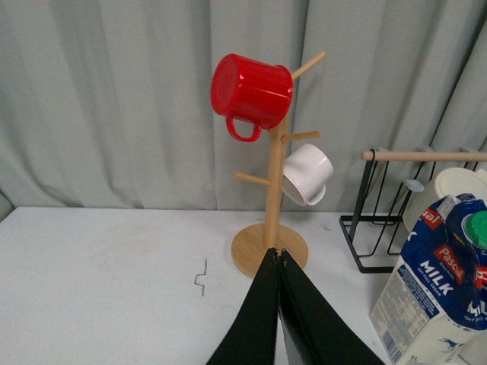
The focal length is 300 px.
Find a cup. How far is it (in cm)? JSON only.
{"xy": [251, 89], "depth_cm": 31.6}
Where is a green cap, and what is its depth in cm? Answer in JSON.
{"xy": [475, 224], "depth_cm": 25.8}
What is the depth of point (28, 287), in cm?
44.8
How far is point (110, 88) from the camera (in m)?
0.453
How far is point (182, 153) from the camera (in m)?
0.512
